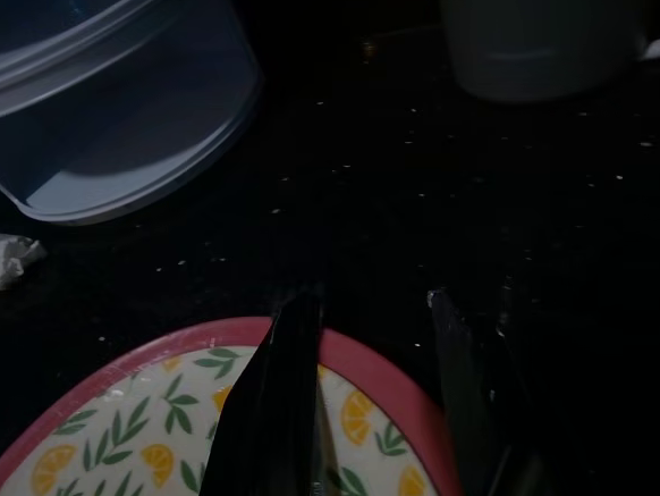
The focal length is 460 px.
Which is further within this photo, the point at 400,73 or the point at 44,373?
the point at 400,73

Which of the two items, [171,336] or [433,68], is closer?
[171,336]

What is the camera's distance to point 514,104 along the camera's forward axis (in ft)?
0.882

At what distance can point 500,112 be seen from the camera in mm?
275

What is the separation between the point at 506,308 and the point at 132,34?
0.246 m

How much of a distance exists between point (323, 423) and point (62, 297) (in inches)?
8.67

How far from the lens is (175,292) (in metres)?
0.266

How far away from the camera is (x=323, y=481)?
0.493ft

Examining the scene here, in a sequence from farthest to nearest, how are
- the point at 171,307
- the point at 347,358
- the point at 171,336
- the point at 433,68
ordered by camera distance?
the point at 433,68
the point at 171,307
the point at 171,336
the point at 347,358

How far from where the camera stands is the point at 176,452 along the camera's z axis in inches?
7.14

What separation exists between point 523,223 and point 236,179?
0.637 feet

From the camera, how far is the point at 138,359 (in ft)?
0.714

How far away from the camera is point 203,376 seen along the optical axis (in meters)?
0.201

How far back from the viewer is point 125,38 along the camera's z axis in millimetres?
259

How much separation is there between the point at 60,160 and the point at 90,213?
0.072 meters

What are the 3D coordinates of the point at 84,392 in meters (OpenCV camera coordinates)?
(-0.113, 0.066, 0.214)

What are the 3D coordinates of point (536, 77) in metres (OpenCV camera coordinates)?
(0.113, -0.092, 0.247)

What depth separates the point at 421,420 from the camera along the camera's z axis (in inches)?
5.92

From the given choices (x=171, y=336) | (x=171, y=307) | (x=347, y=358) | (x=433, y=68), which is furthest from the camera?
(x=433, y=68)

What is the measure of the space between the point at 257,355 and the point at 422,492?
0.084 metres

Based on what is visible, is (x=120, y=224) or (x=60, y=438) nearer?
(x=60, y=438)

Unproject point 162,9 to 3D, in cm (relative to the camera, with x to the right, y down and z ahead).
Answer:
(-9.9, -14.2, 27.2)

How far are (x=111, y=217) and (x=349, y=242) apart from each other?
195 millimetres
